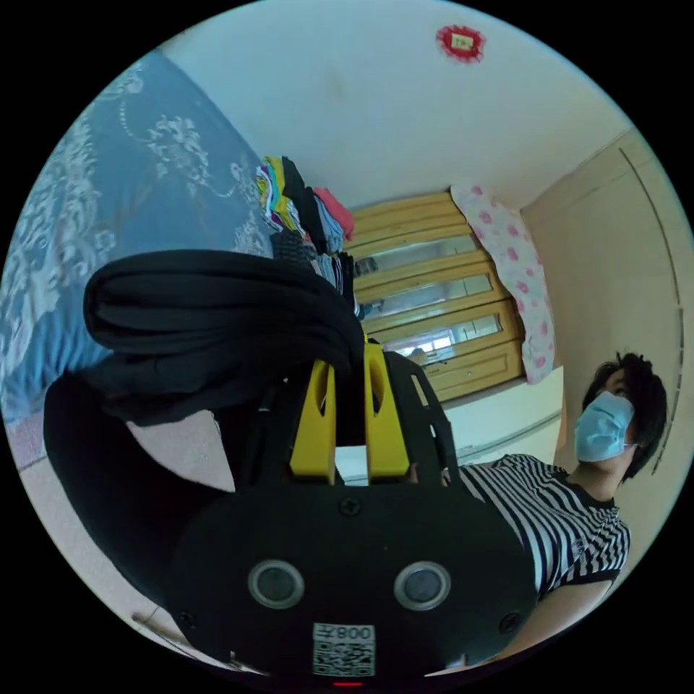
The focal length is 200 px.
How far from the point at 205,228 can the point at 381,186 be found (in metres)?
1.926

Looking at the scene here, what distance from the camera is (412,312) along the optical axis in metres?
1.952

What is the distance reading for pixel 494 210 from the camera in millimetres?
1703

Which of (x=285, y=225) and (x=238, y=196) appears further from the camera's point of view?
(x=285, y=225)

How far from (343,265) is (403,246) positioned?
2.759ft

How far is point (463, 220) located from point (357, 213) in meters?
1.201

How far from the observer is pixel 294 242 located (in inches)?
41.72

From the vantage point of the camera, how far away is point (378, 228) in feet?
6.430

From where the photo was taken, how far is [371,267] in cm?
200.5

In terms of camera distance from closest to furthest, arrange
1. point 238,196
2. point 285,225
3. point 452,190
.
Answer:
point 238,196, point 285,225, point 452,190

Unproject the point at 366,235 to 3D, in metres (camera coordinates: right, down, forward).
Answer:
(0.155, -1.263, 1.980)

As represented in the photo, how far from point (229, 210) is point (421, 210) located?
2035 millimetres

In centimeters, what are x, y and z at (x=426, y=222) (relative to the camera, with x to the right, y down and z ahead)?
(81.5, -142.9, 188.0)

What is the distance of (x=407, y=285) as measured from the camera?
1.953 m

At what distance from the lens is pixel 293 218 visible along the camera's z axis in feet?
3.518

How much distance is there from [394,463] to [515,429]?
2.838 metres

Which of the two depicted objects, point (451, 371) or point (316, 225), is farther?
point (451, 371)

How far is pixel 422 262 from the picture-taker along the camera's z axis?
75.61 inches

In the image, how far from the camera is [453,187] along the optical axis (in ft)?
5.573

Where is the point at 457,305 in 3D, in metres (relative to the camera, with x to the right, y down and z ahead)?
(1.070, -0.483, 1.879)

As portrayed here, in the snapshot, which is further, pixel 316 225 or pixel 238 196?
pixel 316 225

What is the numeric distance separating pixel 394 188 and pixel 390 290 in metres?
1.163

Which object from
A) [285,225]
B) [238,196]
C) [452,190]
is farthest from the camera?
[452,190]
